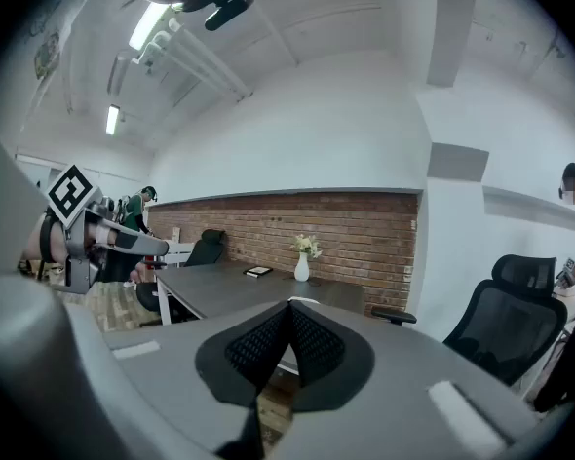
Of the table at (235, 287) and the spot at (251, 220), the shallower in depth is the table at (235, 287).
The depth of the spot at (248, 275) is 1.032 meters.
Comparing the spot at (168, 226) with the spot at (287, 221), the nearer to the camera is the spot at (287, 221).
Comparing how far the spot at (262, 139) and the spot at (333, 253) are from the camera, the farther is the spot at (262, 139).
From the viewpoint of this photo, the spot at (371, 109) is 0.838 meters away.
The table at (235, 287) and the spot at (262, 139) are 1.306 meters apart.
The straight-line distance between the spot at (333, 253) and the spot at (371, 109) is 1.165 meters.
